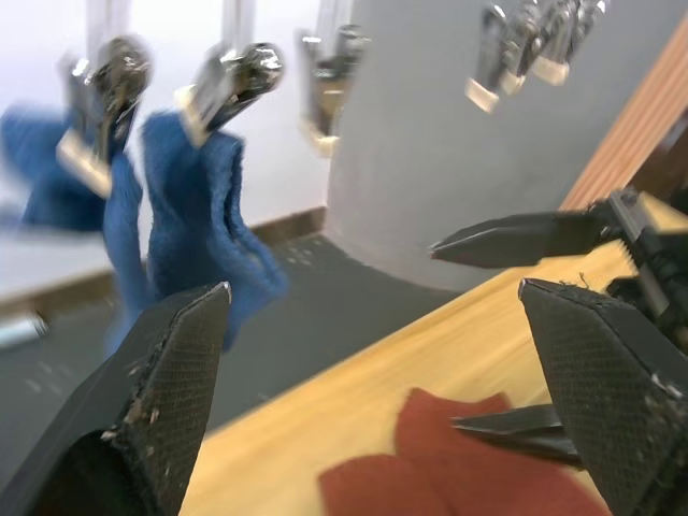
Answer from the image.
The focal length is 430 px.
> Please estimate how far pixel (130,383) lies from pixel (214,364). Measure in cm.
2.8 centimetres
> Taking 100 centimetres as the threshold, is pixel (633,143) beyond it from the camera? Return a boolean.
false
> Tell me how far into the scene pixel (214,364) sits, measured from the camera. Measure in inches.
3.5 inches
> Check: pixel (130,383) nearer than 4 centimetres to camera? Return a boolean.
false
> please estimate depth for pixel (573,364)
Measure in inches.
3.3 inches
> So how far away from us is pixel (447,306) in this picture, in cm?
36.2 centimetres
